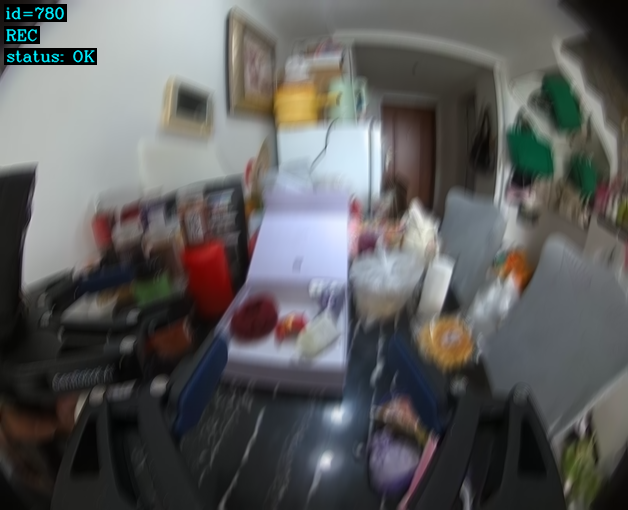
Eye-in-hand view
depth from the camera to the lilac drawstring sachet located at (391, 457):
200 millimeters
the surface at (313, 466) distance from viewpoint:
225 millimeters
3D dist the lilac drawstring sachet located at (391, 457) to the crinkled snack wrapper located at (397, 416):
54 millimeters
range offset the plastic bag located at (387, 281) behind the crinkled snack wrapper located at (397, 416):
199 millimeters
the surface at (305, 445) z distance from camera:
253 millimeters
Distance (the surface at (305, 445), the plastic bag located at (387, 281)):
316 millimeters
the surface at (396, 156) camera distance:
3455 millimeters
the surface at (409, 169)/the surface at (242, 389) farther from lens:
the surface at (409, 169)
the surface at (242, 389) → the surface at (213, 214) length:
391 millimeters
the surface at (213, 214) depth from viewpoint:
530 millimeters
